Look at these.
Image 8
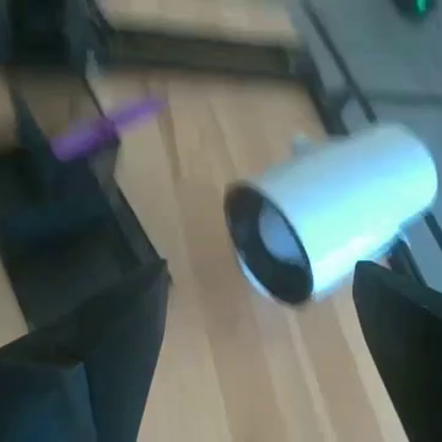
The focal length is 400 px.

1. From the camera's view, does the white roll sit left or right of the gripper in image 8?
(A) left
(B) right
B
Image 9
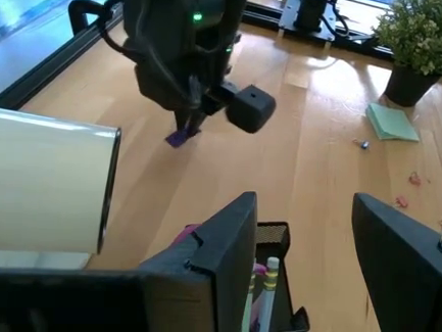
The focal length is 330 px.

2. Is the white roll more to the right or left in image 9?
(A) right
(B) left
B
